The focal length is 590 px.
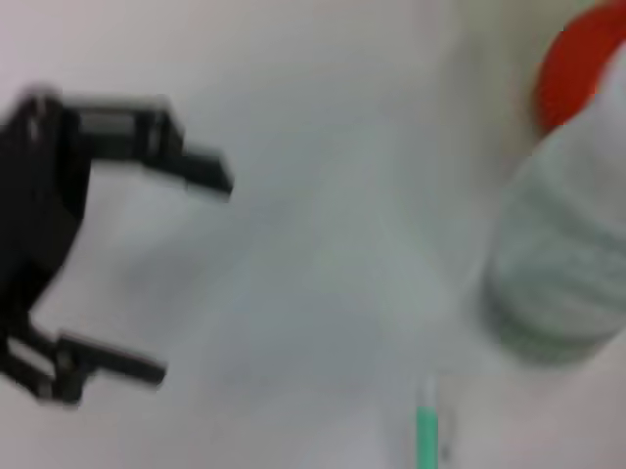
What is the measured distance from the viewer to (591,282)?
18.1 centimetres

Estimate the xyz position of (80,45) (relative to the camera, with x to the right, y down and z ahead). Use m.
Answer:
(-0.151, -0.121, 0.378)

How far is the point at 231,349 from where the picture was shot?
29.3 cm

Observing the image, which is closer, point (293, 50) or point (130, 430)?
point (130, 430)

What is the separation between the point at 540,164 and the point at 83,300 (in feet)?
0.797

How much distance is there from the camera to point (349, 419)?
272 millimetres

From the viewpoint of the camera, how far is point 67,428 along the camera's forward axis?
11.52 inches

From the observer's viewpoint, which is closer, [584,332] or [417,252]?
[584,332]

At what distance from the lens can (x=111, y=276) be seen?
319 millimetres

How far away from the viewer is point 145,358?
29.9 centimetres

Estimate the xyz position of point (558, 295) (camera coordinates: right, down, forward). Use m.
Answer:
(0.078, 0.020, 0.196)

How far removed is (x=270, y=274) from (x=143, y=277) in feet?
0.227

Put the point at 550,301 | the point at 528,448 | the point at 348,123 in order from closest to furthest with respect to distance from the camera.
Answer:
the point at 550,301 → the point at 528,448 → the point at 348,123

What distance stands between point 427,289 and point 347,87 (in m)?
0.125

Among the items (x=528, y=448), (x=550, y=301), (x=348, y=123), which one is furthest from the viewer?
(x=348, y=123)

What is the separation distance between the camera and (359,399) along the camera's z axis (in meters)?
0.274

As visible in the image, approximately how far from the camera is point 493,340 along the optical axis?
27.3 cm

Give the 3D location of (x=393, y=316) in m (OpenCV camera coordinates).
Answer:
(0.036, 0.039, 0.285)

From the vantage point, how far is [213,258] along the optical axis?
31.2 cm

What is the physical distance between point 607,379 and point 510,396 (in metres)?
0.042

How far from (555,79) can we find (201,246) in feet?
0.633

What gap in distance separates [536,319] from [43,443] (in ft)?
0.779

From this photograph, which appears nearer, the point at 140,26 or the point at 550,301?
the point at 550,301
